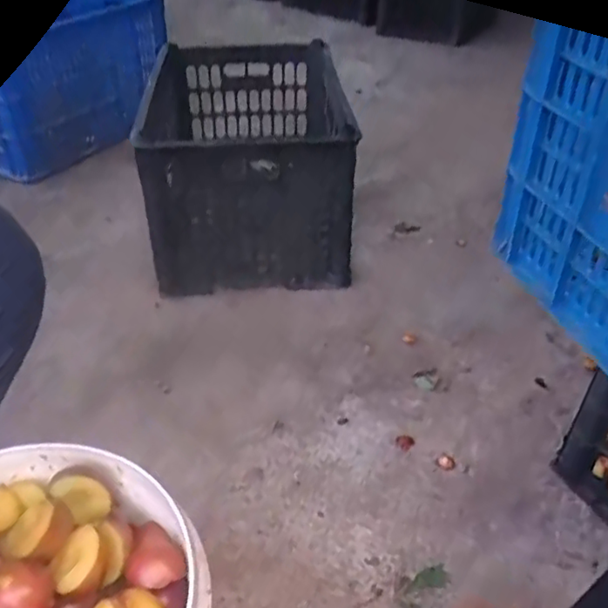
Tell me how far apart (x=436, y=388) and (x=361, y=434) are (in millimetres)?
151

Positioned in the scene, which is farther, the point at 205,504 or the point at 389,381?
the point at 389,381

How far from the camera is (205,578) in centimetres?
44.9

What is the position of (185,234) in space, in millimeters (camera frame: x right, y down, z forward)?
(-200, -116, 1047)

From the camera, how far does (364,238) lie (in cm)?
137.9

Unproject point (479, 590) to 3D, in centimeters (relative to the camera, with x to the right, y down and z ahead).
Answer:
(20.1, 32.8, 71.5)

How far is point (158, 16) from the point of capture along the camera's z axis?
4.814ft

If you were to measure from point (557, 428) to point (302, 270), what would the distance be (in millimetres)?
485

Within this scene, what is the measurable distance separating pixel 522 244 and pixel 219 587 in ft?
1.622

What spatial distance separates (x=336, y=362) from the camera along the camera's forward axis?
3.199 feet

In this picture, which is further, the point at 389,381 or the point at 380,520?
the point at 389,381

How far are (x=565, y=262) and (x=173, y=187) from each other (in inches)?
23.94

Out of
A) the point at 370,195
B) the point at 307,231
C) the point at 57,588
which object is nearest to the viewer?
the point at 57,588

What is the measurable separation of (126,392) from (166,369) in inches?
2.57

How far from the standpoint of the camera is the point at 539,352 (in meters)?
1.039

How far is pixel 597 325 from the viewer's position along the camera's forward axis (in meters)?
0.570

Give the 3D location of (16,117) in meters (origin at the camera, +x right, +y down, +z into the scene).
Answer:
(-0.594, -0.386, 1.288)

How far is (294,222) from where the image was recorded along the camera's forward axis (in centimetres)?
102.9

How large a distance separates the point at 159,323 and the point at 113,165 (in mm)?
446

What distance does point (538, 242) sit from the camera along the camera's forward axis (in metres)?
0.626

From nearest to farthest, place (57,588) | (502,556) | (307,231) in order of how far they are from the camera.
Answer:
(57,588) < (502,556) < (307,231)

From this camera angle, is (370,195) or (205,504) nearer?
(205,504)

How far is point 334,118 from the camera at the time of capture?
1061mm
